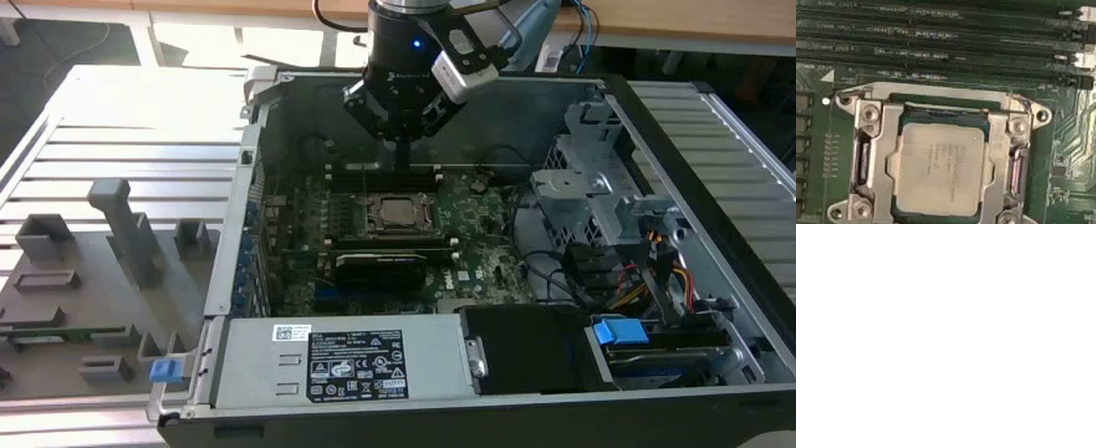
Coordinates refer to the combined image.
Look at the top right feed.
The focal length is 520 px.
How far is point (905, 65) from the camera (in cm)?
24.4
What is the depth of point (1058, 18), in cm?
24.2
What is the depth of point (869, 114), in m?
0.241
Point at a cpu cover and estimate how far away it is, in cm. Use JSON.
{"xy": [941, 106], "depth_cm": 24.4}
